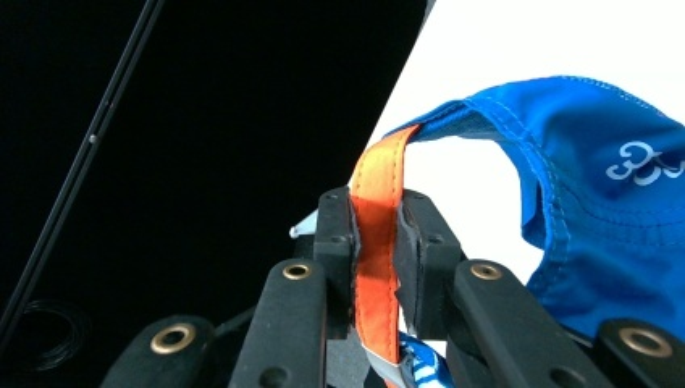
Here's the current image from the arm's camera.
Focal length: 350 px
Let me check the distance from the surface at (x=194, y=189) to the surface at (x=306, y=89).
About 49.3 cm apart.

Let me check the distance from the surface at (x=516, y=71) to the surface at (x=39, y=304).
About 135.0 cm apart.

Let me check the distance from the surface at (x=496, y=251) to the surface at (x=382, y=44).
About 106.3 cm apart.

Quick one: depth of the surface at (x=477, y=288)?
It's 6.6 cm away.

Is the surface at (x=496, y=251) more distant from the camera than 90 cm? Answer yes or no.
no

Tell me the distance from the camera to the surface at (x=516, y=71).
Its depth is about 45.2 cm.

distance from camera to the surface at (x=382, y=44)?
The camera is 126.6 cm from the surface at (x=382, y=44).

Camera-to-surface at (x=39, y=304) range?
Roughly 103.0 cm from the viewpoint.

